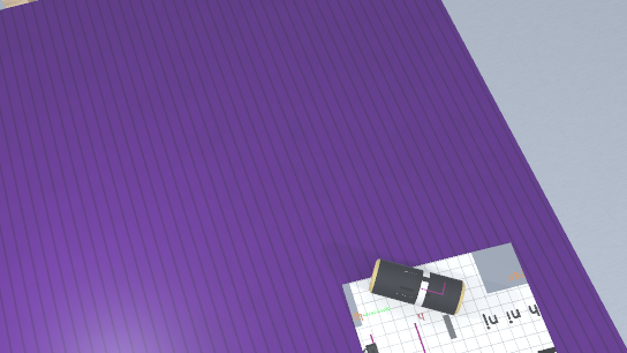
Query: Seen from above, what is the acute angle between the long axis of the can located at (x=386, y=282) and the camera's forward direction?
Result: About 79°.
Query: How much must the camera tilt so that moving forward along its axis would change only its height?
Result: About 28°.
